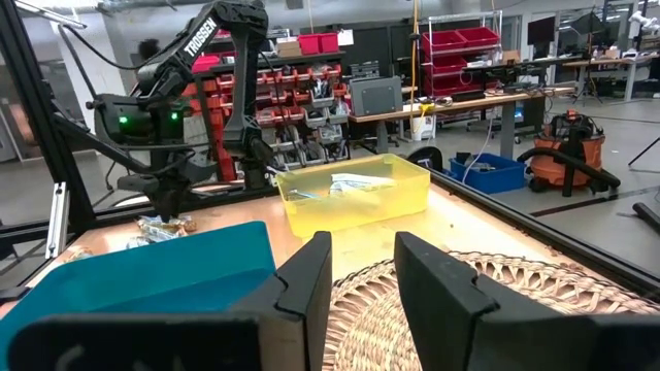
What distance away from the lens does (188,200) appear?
0.738 meters

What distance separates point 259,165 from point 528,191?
2.688 meters

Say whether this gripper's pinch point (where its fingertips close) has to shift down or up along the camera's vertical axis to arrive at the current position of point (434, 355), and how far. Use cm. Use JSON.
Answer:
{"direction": "down", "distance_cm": 2.1}

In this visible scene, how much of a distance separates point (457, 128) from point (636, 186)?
2452mm

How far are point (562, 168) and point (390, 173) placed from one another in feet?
8.360

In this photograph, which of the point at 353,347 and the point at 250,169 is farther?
the point at 250,169

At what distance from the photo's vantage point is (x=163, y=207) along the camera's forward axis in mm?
605

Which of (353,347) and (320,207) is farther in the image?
(320,207)

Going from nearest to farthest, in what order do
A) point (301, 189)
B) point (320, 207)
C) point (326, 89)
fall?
point (320, 207) → point (301, 189) → point (326, 89)

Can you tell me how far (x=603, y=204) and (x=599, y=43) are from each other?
2883mm

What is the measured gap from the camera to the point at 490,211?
0.562 metres

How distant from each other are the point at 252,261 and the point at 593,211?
8.802 ft

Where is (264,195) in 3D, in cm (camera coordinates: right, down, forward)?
(-15.0, 1.9, 76.4)

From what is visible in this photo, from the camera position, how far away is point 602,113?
443.0 centimetres

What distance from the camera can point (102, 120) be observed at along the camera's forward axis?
498 mm

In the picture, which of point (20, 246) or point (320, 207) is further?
point (20, 246)

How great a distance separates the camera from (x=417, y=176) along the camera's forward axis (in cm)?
57.2

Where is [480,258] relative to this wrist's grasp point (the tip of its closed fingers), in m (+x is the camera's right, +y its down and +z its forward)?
(0.175, 0.070, 0.305)

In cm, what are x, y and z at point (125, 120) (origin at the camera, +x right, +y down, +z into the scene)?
(-31.3, -10.2, 50.7)

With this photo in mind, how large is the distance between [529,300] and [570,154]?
10.174 feet

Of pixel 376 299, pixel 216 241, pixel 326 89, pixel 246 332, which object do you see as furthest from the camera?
pixel 326 89

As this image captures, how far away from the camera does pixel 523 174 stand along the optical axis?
2.775 m

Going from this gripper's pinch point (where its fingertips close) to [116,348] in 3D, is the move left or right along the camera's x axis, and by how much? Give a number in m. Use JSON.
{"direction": "left", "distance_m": 0.034}

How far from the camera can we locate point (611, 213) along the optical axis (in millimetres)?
2261

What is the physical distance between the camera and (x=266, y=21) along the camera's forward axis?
0.704 meters

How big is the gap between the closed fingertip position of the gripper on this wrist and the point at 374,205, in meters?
0.456

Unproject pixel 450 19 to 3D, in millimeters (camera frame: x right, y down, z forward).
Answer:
(1626, -2283, 4518)
